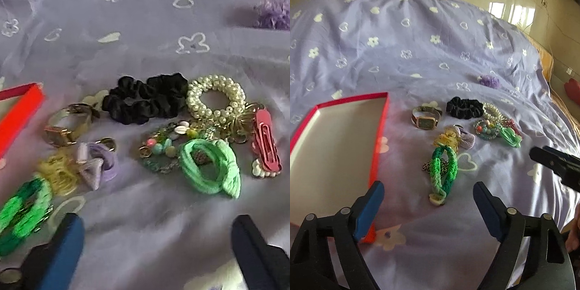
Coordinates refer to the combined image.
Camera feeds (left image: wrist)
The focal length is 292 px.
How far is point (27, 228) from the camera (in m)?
0.208
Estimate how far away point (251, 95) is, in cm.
25.9
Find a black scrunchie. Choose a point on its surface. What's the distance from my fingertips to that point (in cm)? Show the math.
Where the fingertips would meet: at (157, 223), depth ~ 12.9 cm
Black scrunchie: at (145, 97), depth ~ 28.1 cm
Ahead = object depth - fingertip depth = 28.1 - 12.9 = 15.2 cm
Right of the fingertips ~ -1.1 cm
Down from the fingertips ~ -8.0 cm
Distance = sqrt(ahead**2 + right**2 + down**2) = sqrt(15.2**2 + (-1.1)**2 + (-8.0)**2) = 17.2 cm
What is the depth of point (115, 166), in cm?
24.3
